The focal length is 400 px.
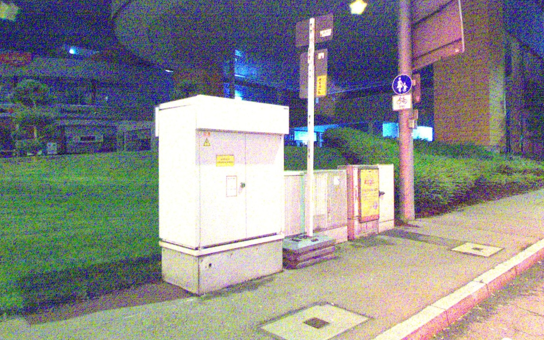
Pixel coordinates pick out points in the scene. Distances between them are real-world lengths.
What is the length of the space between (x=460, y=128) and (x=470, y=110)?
3.97 ft

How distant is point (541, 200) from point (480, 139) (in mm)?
13442

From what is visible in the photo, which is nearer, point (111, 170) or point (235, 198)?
point (235, 198)

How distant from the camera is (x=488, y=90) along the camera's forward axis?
24835mm

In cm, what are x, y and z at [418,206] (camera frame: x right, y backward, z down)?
(333, -938, 80)

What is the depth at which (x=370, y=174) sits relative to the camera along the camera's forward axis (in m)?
6.97

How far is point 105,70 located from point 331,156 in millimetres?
42431

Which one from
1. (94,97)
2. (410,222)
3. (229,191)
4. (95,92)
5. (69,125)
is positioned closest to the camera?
(229,191)

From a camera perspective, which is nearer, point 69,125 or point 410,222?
point 410,222

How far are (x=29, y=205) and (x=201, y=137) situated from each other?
138 inches

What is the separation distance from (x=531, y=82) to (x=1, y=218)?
42.8m

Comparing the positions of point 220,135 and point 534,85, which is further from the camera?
point 534,85

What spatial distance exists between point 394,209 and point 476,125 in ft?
63.5

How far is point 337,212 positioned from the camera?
6275 mm

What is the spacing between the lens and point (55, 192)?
6.58m

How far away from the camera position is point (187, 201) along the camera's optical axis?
156 inches

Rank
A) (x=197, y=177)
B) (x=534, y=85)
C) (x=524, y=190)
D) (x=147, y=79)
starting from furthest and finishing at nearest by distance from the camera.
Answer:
1. (x=147, y=79)
2. (x=534, y=85)
3. (x=524, y=190)
4. (x=197, y=177)

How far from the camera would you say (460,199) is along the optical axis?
11.5 m

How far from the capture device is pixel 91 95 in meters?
47.3

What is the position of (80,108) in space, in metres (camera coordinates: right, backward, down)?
(-23.41, -46.67, -7.17)

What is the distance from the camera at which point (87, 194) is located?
687 cm

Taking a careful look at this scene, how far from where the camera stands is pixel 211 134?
3.97m

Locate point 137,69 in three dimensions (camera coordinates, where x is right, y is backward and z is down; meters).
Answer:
(-17.65, -50.49, -12.63)
